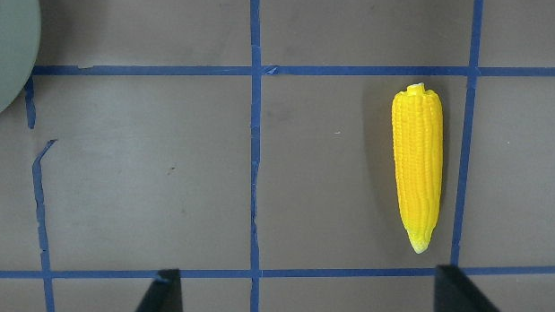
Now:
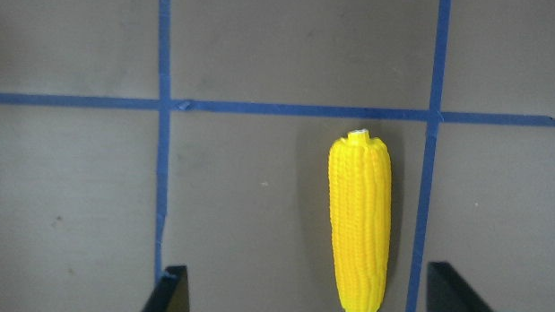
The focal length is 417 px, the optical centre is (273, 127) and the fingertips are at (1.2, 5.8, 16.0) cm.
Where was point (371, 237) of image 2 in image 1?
[429, 167]
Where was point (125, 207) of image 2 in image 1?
[226, 156]
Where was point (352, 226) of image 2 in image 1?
[415, 160]
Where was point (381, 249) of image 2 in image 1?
[437, 177]
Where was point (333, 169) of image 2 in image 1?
[396, 116]
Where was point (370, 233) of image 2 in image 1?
[429, 165]
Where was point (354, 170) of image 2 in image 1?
[415, 115]
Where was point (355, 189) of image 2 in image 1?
[416, 130]
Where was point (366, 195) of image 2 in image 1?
[425, 134]
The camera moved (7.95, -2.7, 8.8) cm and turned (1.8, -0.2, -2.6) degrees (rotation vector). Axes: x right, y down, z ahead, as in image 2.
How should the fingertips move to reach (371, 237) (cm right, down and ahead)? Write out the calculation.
In image 1: (429, 167)
Lens distortion: small
Without the rotation = (429, 167) rotated by (-1.8, 0.2, 2.6) degrees = (429, 187)
Shift in x = 429 - 371 = 58 px
Pixels from centre = 429 - 273 = 156 px
Depth = (focal length * move right - pixels from centre * move ahead) / shift = (417 * 7.95 - 156 * 8.8) / 58 = (3315.15 - 1372.8) / 58 = 1942.35 / 58 = 33.5 cm
Right of the camera = (x - centre x) * depth / focal length = (371 - 273) * 33.5 / 417 = 7.9 cm
Down from the camera = (y - centre y) * depth / focal length = (237 - 127) * 33.5 / 417 = 8.8 cm
Offset = (right, down, depth) - fingertips = (7.9, 8.8, 33.5) - (1.2, 5.8, 16.0) = (6.7, 3.0, 17.5) cm
Would closing now pinch that exact spot? no
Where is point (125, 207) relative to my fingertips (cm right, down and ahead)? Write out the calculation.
In image 1: (226, 156)
Lens distortion: small
Without the rotation = (226, 156) rotated by (-1.8, 0.2, 2.6) degrees = (226, 167)
Shift in x = 226 - 125 = 101 px
Pixels from centre = 226 - 273 = -47 px
Depth = (focal length * move right - pixels from centre * move ahead) / shift = (417 * 7.95 - (-47) * 8.8) / 101 = (3315.15 - (-413.6)) / 101 = 3728.75 / 101 = 36.9 cm
Right of the camera = (x - centre x) * depth / focal length = (125 - 273) * 36.9 / 417 = -13.1 cm
Down from the camera = (y - centre y) * depth / focal length = (207 - 127) * 36.9 / 417 = 7.1 cm
Offset = (right, down, depth) - fingertips = (-13.1, 7.1, 36.9) - (1.2, 5.8, 16.0) = (-14.3, 1.3, 20.9) cm
Would closing now pinch that exact spot? no
